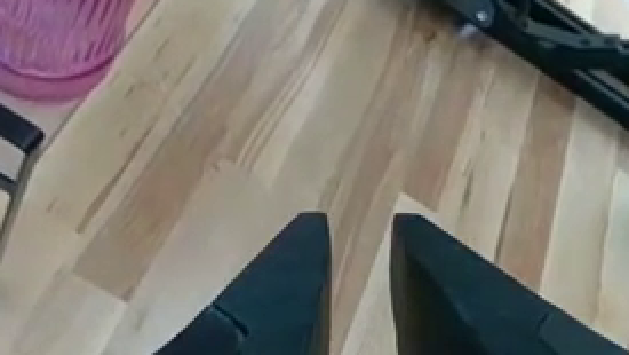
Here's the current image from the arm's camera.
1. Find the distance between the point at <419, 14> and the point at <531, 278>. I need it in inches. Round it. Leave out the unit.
10
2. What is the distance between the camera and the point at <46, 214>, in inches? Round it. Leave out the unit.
17
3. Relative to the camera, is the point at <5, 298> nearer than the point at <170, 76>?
yes
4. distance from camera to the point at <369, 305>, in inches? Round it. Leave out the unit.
20
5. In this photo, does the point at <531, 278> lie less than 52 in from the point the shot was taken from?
yes
